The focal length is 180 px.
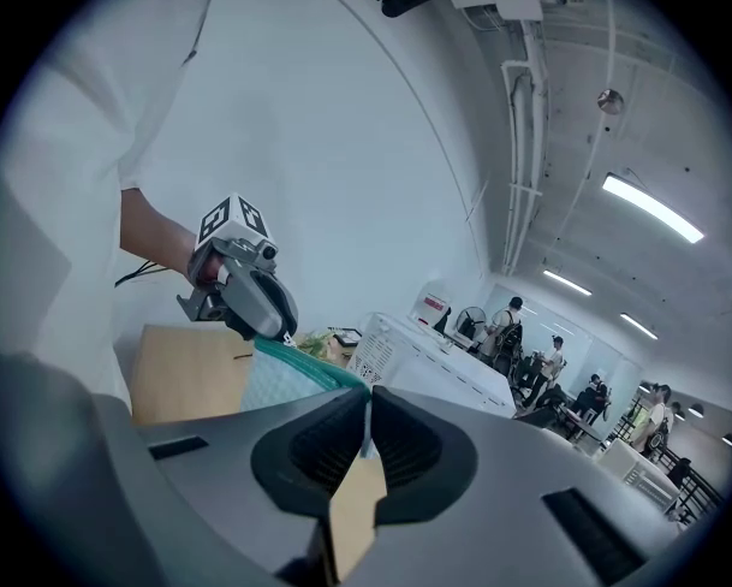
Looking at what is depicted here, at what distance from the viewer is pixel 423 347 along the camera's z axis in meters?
0.452

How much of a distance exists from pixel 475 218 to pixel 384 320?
2293 mm

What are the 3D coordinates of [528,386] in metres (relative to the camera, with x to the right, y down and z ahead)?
(4.027, 2.297, 3.284)

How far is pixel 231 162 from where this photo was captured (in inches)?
16.65

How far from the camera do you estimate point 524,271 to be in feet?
13.159

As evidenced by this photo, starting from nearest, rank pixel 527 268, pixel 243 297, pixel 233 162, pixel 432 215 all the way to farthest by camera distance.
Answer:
pixel 243 297
pixel 233 162
pixel 432 215
pixel 527 268

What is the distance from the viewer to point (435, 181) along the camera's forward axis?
1.175 m

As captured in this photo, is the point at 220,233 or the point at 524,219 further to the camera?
the point at 524,219

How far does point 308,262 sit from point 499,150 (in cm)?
297.1

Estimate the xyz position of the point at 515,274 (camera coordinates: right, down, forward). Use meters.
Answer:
(4.099, -0.533, 4.165)

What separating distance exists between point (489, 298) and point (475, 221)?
3.348m

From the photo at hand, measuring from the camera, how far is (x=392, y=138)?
0.779 metres

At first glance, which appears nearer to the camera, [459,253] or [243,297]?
[243,297]

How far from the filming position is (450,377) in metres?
0.394

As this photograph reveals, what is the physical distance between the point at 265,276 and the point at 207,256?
7.3 centimetres

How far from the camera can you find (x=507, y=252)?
316.4 centimetres

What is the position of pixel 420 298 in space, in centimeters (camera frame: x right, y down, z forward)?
(54.4, 5.4, 178.3)

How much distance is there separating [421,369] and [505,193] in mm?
3949

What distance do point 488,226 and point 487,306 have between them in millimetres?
2729

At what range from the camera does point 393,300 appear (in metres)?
1.472

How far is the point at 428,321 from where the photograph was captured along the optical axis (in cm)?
171.5

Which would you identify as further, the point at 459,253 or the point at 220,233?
the point at 459,253

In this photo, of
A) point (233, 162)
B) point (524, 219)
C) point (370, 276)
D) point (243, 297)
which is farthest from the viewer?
point (524, 219)
